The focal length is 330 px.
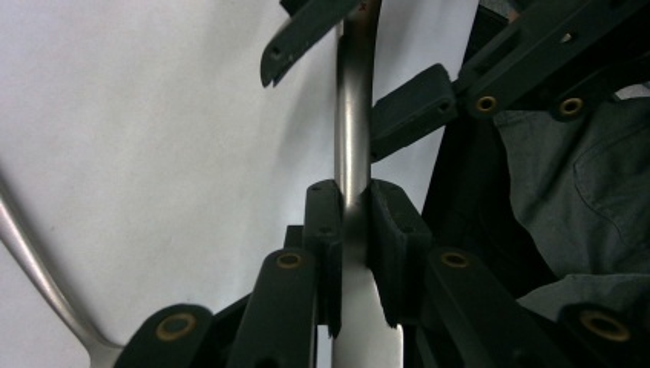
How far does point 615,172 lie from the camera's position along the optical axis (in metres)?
0.227

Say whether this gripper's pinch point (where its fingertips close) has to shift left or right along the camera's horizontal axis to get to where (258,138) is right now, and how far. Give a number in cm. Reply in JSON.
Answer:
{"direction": "left", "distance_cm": 3.8}

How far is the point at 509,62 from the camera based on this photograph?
8.9 cm

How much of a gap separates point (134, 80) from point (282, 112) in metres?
0.060

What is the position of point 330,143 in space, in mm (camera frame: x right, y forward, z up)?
(2, 151, 19)

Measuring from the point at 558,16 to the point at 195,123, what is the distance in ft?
0.410

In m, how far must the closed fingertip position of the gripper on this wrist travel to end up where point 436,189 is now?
0.120

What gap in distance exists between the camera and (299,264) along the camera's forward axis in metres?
0.063

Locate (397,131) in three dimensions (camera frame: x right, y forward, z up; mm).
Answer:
(22, 100, 16)

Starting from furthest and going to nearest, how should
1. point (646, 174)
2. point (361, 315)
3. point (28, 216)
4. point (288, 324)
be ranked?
point (646, 174) > point (28, 216) > point (361, 315) > point (288, 324)

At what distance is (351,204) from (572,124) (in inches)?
9.10

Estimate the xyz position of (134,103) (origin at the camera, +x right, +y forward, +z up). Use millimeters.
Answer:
(-76, 132, 32)

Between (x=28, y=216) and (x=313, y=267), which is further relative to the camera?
(x=28, y=216)

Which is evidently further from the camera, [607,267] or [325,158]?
[607,267]

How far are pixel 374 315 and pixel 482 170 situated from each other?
17.6cm

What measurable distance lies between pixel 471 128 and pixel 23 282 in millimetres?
245

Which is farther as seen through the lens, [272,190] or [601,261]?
[601,261]

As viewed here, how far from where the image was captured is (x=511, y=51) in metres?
0.094

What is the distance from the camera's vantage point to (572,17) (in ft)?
0.248

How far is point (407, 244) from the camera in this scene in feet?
0.221

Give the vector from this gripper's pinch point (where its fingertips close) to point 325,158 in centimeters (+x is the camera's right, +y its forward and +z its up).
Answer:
(-0.9, 3.6, 1.9)

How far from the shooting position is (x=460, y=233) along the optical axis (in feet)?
0.718

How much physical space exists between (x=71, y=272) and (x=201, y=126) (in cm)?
7.4

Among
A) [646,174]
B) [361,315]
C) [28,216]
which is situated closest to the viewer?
[361,315]

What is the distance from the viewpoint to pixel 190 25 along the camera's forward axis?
0.454 ft

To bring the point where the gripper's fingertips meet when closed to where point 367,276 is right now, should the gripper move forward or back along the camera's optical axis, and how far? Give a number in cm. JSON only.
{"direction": "back", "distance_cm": 2.9}

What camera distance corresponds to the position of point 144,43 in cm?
13.4
